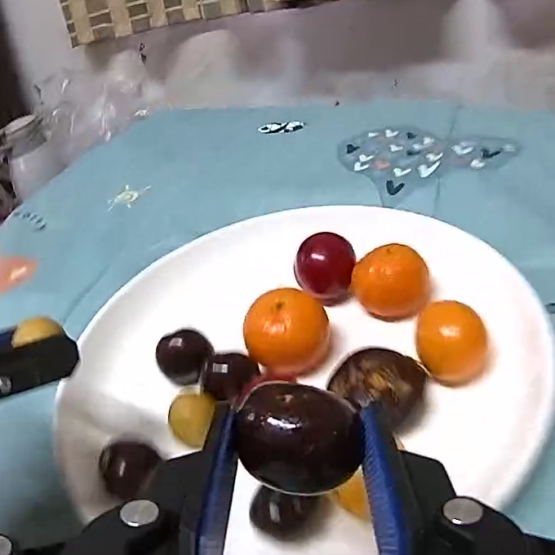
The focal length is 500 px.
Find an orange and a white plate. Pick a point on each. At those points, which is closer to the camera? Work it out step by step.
Orange: at (388, 282), depth ≈ 26.9 cm
White plate: at (488, 429), depth ≈ 20.9 cm
Compare the depths: 20.9 < 26.9
Answer: white plate
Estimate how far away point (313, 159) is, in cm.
45.9
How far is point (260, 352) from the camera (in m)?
0.25
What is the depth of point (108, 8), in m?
0.94
